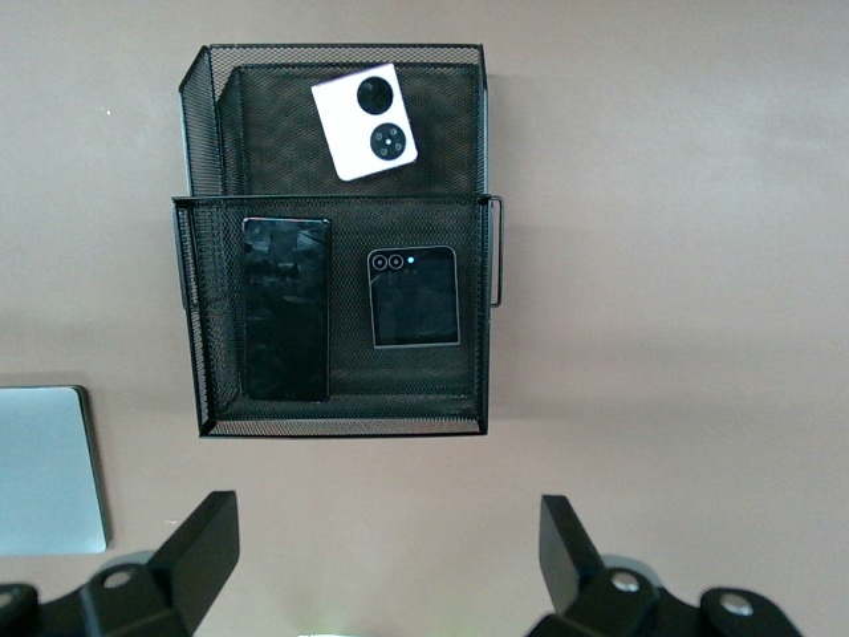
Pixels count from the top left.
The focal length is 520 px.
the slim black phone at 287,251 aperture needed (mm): 73
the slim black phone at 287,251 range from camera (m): 0.422
